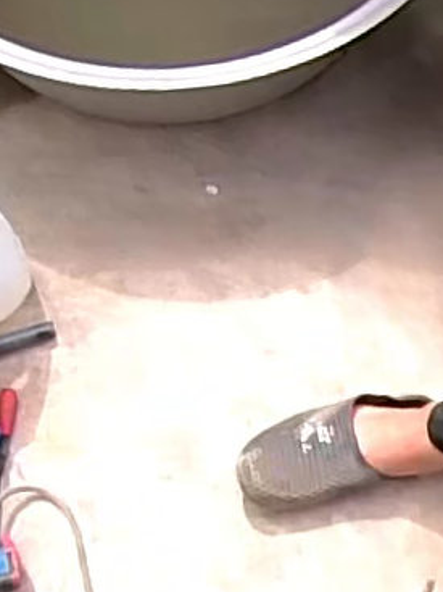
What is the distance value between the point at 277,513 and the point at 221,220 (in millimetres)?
435

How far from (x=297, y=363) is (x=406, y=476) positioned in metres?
0.20

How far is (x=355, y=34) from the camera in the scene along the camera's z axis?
1247 mm

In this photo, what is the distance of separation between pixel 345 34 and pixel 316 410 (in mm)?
470

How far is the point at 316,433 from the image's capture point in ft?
3.92

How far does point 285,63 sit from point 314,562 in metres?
0.62

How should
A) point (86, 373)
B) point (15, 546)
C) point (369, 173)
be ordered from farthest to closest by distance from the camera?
point (369, 173) → point (86, 373) → point (15, 546)

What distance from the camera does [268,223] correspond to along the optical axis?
1411 mm

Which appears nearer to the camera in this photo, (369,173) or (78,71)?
(78,71)

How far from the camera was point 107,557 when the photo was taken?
1.19 metres

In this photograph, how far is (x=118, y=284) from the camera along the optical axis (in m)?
1.36

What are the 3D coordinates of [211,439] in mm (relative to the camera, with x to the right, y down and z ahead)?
(-12, 183, 1250)

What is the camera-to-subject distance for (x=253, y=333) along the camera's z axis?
51.09 inches

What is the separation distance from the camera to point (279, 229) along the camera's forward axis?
1405mm

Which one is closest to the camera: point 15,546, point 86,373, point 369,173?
point 15,546

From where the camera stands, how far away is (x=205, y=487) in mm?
1238

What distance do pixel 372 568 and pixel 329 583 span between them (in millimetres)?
57

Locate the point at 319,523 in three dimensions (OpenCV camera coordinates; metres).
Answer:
(0.122, 0.283, 1.214)

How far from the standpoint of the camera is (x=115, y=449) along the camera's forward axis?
4.038ft

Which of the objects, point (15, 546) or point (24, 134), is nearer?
point (15, 546)

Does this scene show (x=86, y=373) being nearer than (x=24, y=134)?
Yes

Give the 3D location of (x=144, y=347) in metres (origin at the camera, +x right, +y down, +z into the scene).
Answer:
(-0.100, 0.068, 1.282)

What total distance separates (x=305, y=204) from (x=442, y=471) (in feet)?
1.44
